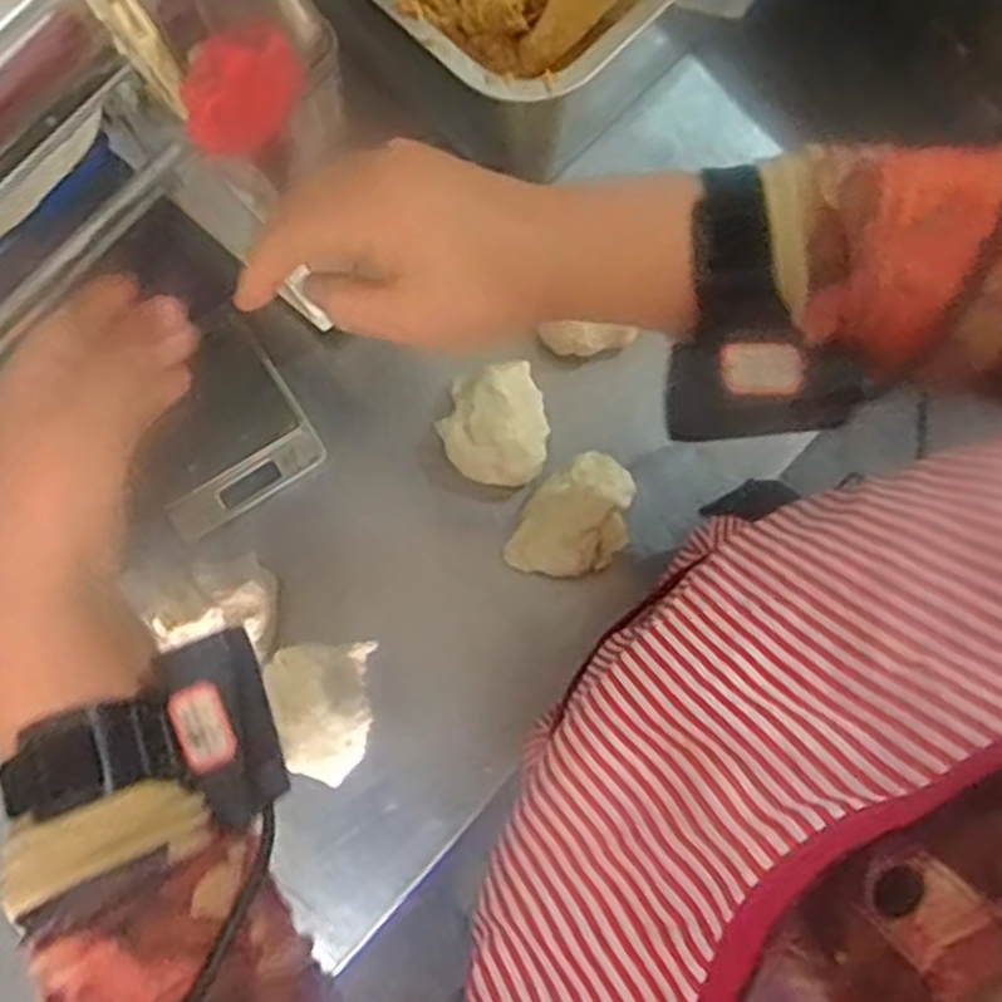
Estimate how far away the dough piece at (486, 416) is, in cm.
59.6
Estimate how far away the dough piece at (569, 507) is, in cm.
58.4
